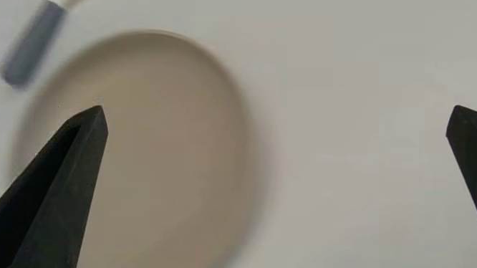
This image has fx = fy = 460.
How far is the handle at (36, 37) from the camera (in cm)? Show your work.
True span ≈ 8.6 cm
Edges: (9, 84), (57, 4)
Apparent span = √((57 − 9)² + (84 − 4)²) = 93 px
Distance = focal length × true span ÷ apparent span = 460 × 8.6 ÷ 93 = 42.5 cm
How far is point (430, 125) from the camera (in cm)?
31.7
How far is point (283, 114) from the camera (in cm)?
35.0
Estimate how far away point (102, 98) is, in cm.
39.4
